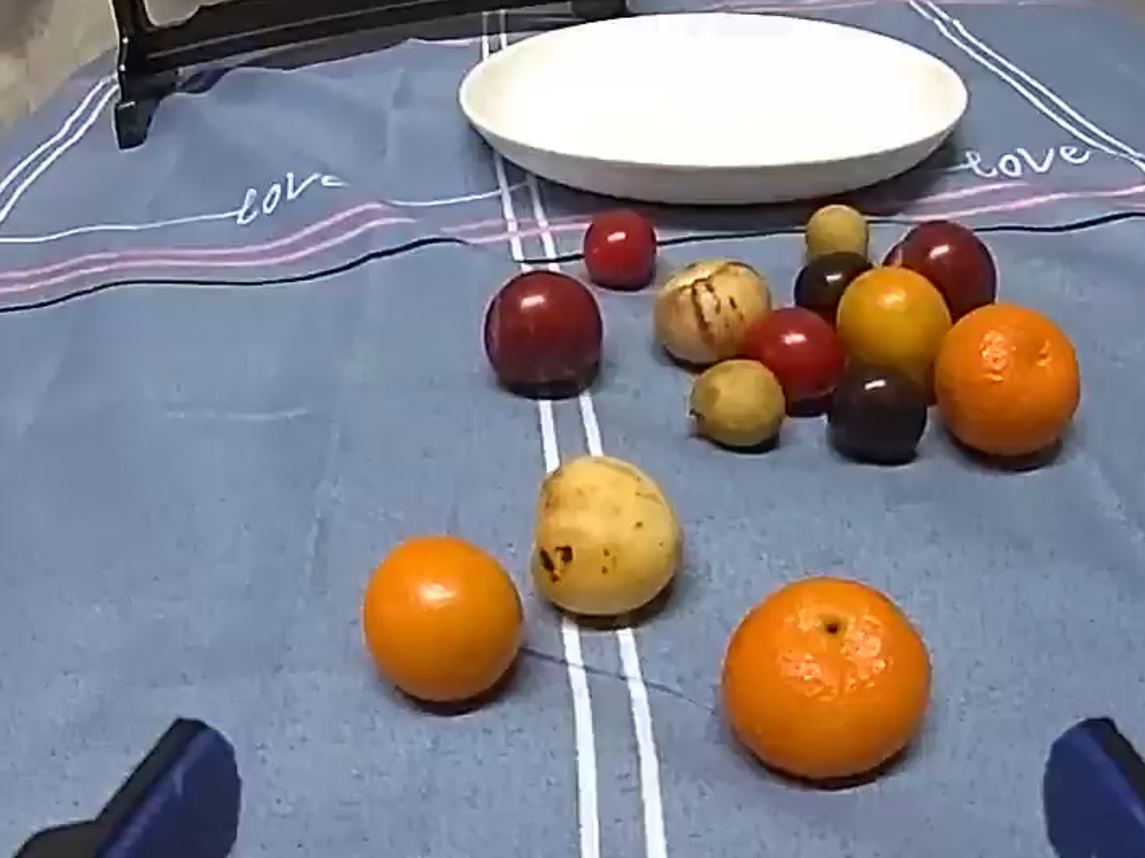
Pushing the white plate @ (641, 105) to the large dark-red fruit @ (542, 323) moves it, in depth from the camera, closer
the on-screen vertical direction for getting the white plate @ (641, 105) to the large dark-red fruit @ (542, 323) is down
